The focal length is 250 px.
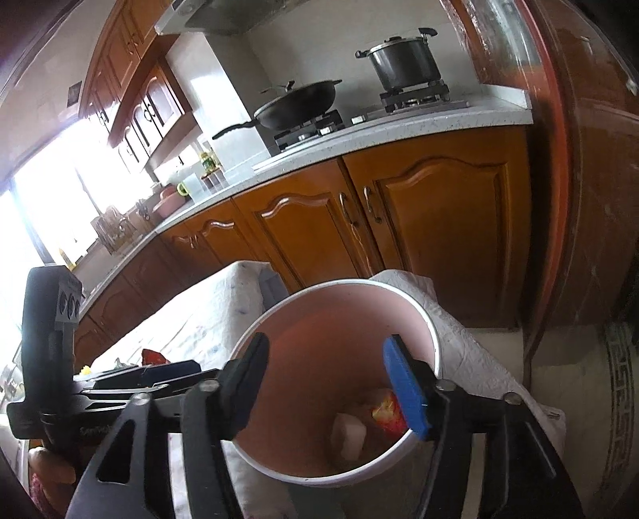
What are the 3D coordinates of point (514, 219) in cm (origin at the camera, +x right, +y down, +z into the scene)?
(46.6, -13.4, 46.1)

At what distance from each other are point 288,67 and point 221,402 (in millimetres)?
1287

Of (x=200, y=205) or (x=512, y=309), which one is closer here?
(x=512, y=309)

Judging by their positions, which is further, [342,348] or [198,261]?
[198,261]

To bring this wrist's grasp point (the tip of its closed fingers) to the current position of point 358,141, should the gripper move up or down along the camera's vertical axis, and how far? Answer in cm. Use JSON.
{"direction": "up", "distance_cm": 33.7}

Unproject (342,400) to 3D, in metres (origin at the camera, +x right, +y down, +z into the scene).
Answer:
(0.027, 0.190, 0.334)

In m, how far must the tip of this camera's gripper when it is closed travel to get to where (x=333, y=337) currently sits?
0.18

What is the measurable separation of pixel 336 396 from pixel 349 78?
112.3cm

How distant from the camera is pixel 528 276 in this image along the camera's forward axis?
0.56m

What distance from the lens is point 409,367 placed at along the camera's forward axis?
91 mm

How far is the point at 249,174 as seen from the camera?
804 millimetres

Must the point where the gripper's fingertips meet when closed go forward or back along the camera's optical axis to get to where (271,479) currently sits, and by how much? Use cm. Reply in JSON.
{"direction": "forward", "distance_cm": 3.0}

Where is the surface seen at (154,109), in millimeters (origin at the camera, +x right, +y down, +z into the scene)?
(-998, -962, 939)

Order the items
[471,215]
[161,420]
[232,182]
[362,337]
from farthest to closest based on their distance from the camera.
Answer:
1. [232,182]
2. [471,215]
3. [362,337]
4. [161,420]

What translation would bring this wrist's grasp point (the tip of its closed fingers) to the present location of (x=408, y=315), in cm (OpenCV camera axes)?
(7.8, 0.2, 9.0)

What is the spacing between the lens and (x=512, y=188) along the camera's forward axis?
1.365ft

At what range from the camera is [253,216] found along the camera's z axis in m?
0.85

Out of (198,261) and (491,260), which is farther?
(198,261)

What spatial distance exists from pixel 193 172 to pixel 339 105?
1280 mm

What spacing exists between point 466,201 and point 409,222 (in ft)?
0.55

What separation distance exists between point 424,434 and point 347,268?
77.7 centimetres

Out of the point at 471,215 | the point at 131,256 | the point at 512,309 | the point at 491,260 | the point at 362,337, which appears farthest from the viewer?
the point at 131,256

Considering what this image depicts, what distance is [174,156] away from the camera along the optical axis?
1577mm

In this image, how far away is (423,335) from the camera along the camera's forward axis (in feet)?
0.64

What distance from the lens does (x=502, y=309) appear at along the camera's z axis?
2.166 ft

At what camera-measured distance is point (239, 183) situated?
0.75m

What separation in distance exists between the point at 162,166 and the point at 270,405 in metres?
2.35
